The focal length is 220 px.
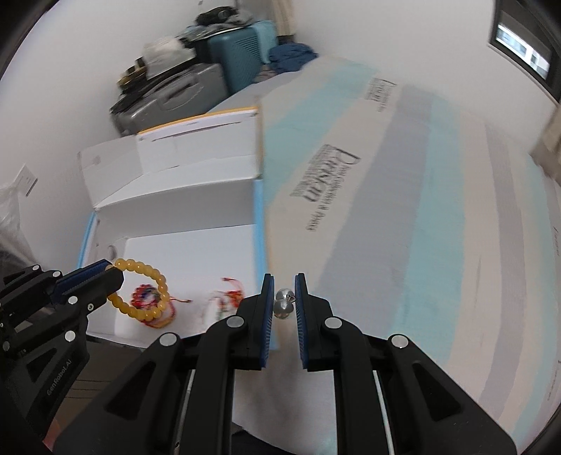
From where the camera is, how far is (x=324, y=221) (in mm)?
408

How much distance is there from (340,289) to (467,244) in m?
0.34

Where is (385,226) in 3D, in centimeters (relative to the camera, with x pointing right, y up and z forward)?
(19.9, 0.2, 39.9)

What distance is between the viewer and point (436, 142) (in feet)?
1.81

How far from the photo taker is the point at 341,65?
785mm

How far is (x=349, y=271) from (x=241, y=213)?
0.21m

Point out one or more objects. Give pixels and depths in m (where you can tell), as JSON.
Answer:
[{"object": "open white box", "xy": [175, 217], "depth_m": 0.358}, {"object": "amber bead bracelet", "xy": [163, 288]}, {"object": "bed", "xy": [421, 210], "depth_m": 0.419}]

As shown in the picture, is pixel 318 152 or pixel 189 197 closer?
pixel 189 197

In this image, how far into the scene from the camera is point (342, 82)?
73.1 cm

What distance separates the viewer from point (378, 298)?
32.5 centimetres

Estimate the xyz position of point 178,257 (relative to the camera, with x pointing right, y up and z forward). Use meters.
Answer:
(-0.201, -0.055, 0.370)

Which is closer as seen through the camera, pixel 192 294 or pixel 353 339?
pixel 353 339

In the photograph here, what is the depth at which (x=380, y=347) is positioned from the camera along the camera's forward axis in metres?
0.07

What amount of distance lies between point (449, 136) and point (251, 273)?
808mm

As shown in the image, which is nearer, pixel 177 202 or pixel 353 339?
pixel 353 339

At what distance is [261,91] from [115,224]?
0.70m

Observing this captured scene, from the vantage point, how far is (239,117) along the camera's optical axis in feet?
1.50

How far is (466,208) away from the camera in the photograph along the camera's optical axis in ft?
1.38
